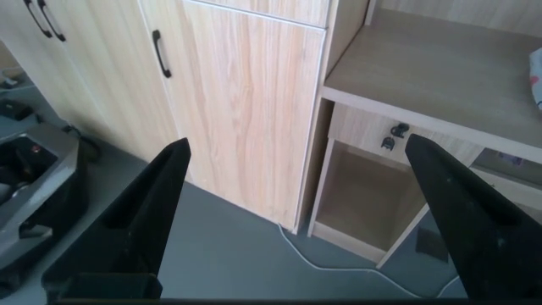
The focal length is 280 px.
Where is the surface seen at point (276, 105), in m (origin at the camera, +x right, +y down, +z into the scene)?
(0.016, -0.121, 0.624)

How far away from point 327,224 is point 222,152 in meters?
0.431

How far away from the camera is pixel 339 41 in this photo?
21.25 inches

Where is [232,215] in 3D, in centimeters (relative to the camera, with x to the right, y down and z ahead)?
(-14.0, 21.4, 105.0)

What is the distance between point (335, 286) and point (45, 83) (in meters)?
1.303

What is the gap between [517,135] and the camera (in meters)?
0.465

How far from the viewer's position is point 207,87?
0.677 m

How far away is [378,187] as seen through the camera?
40.22 inches

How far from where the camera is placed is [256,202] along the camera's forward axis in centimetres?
94.5

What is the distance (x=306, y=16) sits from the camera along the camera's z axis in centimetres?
46.4

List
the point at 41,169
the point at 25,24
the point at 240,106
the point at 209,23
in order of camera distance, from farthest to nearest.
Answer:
the point at 41,169 → the point at 25,24 → the point at 240,106 → the point at 209,23

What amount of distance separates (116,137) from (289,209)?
2.458 feet

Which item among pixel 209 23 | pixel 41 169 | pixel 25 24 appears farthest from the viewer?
pixel 41 169

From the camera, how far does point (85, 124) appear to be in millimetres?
1146

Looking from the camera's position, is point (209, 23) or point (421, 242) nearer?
point (209, 23)

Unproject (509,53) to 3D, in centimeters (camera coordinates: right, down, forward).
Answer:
(55.4, -24.5, 63.3)

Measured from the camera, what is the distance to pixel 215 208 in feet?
3.488

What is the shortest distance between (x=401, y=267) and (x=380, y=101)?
0.713m

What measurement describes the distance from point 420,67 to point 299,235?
68.2 centimetres

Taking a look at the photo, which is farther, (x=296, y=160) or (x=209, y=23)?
(x=296, y=160)

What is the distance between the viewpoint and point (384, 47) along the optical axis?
639 mm

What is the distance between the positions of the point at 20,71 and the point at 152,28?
130.9 cm

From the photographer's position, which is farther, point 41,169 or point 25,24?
point 41,169
